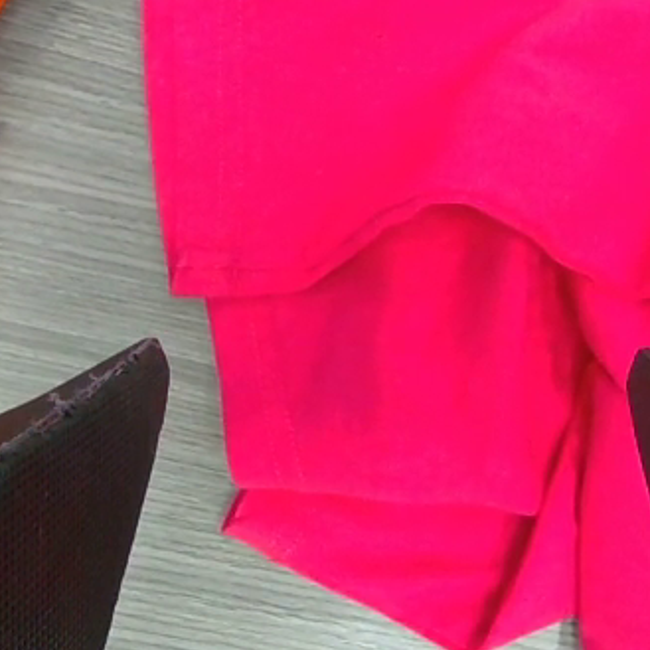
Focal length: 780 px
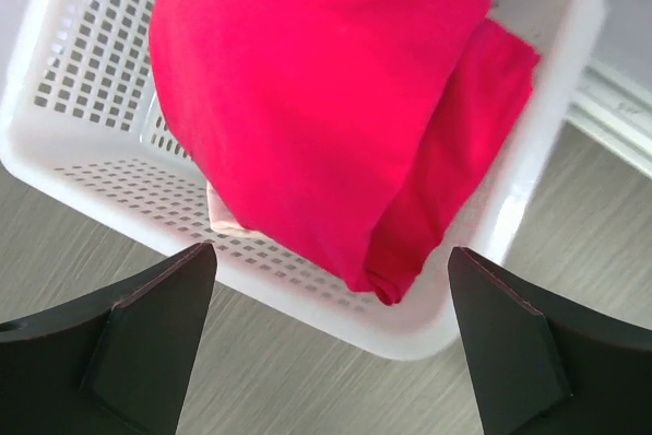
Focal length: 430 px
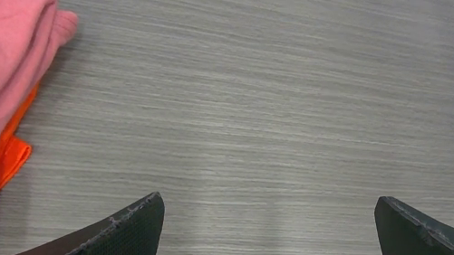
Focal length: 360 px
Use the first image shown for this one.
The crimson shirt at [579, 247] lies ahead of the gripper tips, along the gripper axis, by 0.07 m.
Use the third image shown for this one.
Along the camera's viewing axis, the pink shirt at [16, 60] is 0.23 m out.
